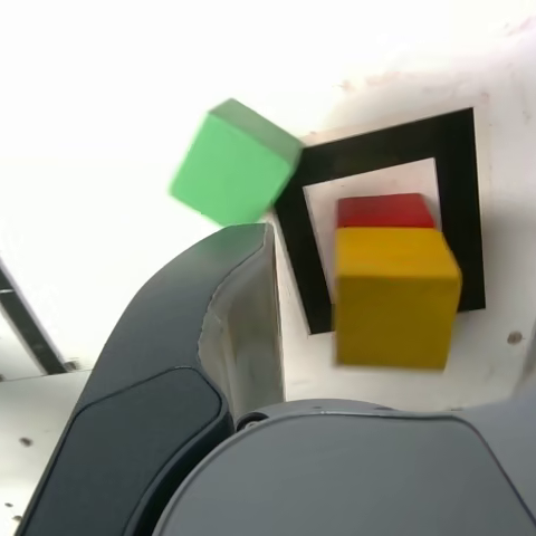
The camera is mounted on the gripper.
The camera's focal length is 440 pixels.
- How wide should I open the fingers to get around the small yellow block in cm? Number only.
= 4.0
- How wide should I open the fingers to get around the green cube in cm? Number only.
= 3.9
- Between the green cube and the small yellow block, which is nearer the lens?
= small yellow block
